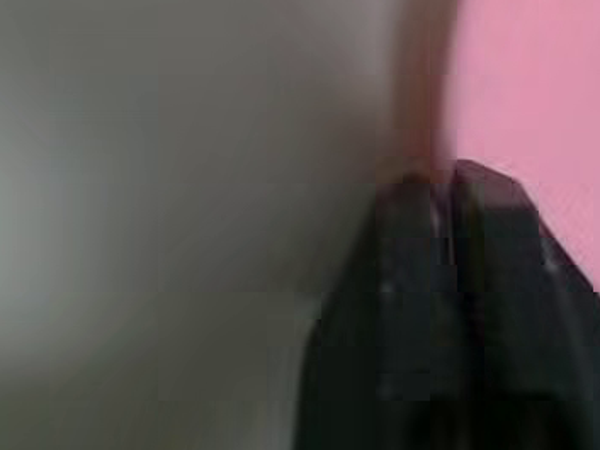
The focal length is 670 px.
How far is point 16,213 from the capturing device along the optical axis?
0.278 feet

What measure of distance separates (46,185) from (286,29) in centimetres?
4.2

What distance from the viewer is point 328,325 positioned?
0.228 ft

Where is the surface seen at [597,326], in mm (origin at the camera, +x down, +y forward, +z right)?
(10, 65, 29)

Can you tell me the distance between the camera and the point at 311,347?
0.225 feet

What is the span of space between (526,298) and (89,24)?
0.215ft

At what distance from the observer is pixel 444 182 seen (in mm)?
105

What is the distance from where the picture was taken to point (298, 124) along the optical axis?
0.100 m

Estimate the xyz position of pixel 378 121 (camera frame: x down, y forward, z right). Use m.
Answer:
(-0.017, 0.106, 0.013)

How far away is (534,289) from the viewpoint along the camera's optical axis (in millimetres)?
65

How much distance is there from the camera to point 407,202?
83mm

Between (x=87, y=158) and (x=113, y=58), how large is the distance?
0.014 metres

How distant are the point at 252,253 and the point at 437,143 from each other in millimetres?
36

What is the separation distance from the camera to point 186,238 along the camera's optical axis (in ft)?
0.299

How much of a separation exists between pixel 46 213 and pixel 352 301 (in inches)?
1.59

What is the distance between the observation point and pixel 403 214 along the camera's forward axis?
79mm

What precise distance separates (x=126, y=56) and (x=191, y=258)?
2.9 cm

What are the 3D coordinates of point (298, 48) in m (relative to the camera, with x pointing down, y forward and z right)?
(-0.027, 0.102, 0.000)
